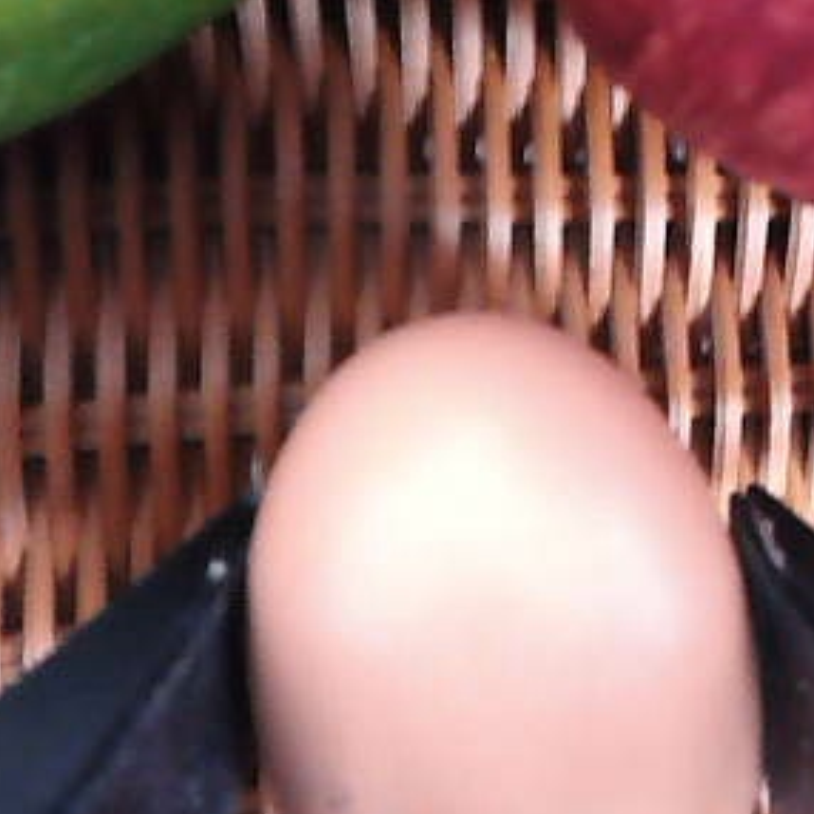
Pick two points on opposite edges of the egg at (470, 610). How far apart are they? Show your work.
Physical size: about 4.0 cm
Edge pixels: (249, 610), (744, 610)
Size in pixels = 744 - 249 = 495 px
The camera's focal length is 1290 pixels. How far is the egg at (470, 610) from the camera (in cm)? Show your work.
Distance = focal length * physical size / size in pixels = 1290 * 4.0 / 495 = 10.4 cm
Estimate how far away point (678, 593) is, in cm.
10.1
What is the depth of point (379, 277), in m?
0.133
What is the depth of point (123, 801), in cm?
8.5
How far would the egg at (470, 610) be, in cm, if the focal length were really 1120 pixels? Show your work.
Distance = focal length * physical size / size in pixels = 1120 * 4.0 / 495 = 9.1 cm
